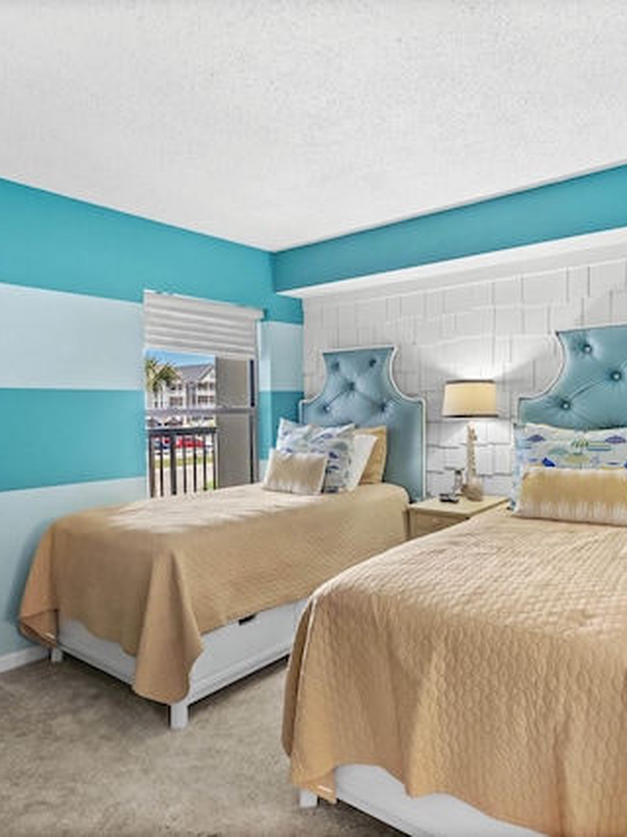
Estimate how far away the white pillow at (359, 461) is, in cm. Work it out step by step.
Edges: (369, 433), (346, 490)
True size: about 37.9 cm
Size in pixels = sqrt((369 - 346)^2 + (490 - 433)^2) = 61 px
Focal length: about 600 px
Distance from the camera = focal length * true size / size in pixels = 600 * 37.9 / 61 = 372.8 cm
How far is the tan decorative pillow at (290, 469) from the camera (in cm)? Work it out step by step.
Edges: (266, 468), (325, 476)
True size: about 34.4 cm
Size in pixels = sqrt((325 - 266)^2 + (476 - 468)^2) = 60 px
Distance from the camera = focal length * true size / size in pixels = 600 * 34.4 / 60 = 344.0 cm
